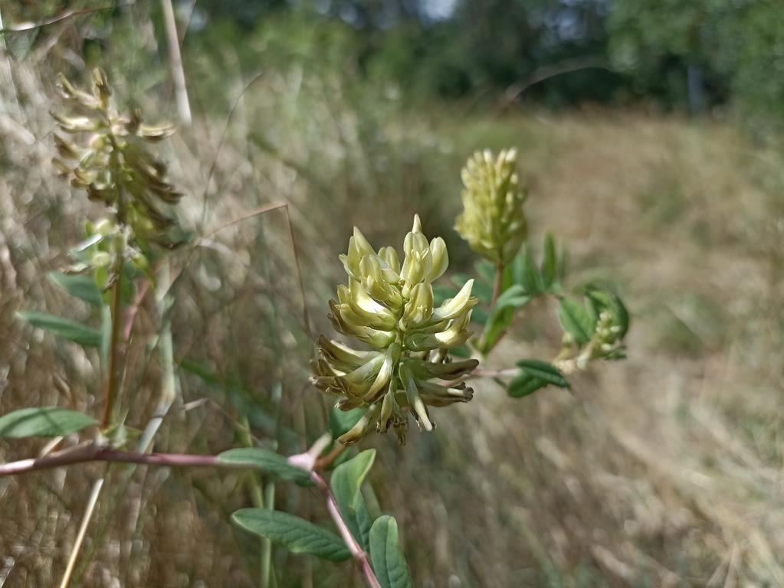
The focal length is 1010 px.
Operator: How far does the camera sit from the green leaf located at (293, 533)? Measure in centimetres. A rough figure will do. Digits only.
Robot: 24
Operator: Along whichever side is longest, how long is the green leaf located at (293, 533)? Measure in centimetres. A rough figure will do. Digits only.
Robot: 3
